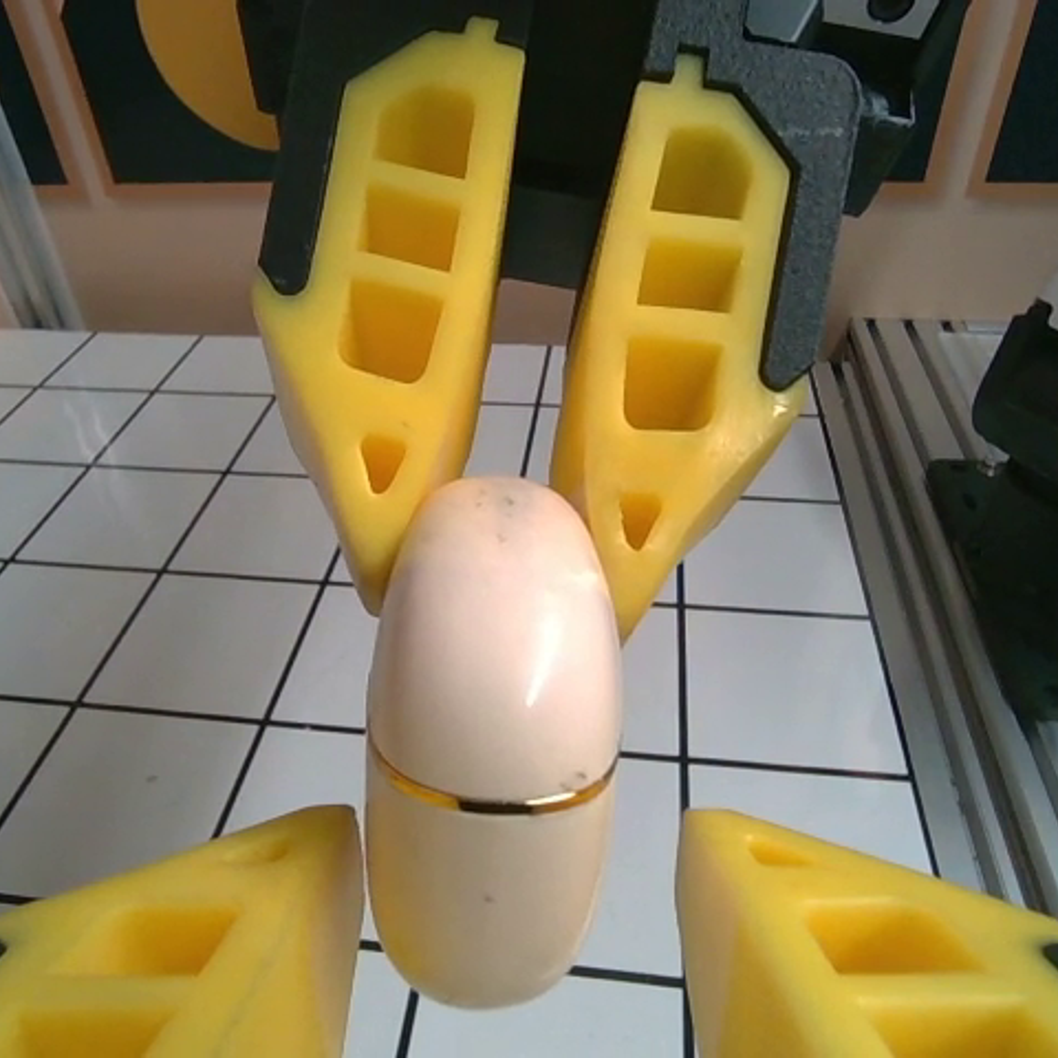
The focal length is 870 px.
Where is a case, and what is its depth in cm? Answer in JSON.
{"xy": [488, 750], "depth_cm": 6.9}
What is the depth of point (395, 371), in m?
0.106
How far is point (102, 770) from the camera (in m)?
0.404
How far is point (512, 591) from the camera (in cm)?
7.6
